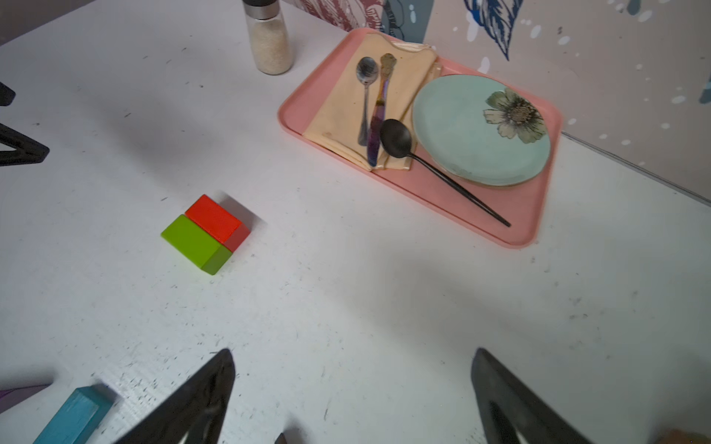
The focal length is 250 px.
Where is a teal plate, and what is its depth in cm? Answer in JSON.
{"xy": [480, 128], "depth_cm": 37.5}
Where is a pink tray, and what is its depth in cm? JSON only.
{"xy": [517, 202], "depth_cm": 33.2}
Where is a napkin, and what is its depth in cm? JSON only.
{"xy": [334, 127], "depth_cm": 34.9}
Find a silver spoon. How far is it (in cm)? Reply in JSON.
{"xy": [366, 70], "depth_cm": 40.0}
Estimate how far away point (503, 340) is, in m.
0.27
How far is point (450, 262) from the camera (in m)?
0.30
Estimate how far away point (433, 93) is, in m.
0.38
